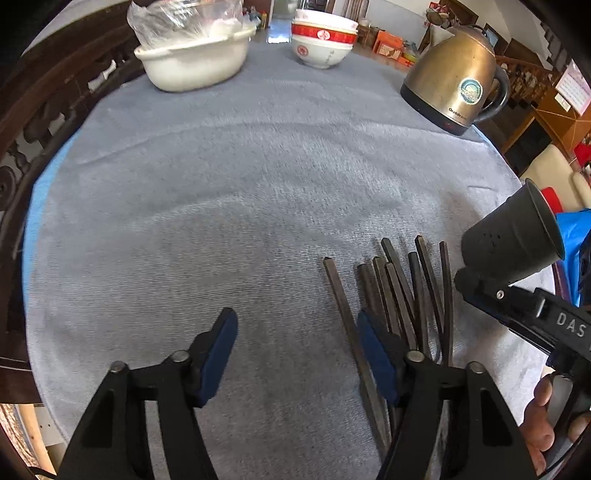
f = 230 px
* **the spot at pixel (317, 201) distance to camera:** 0.18 meters
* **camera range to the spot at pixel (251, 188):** 0.18 meters
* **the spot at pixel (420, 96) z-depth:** 0.28 meters
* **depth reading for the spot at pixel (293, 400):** 0.12 meters
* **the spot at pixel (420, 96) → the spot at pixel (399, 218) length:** 0.29 meters
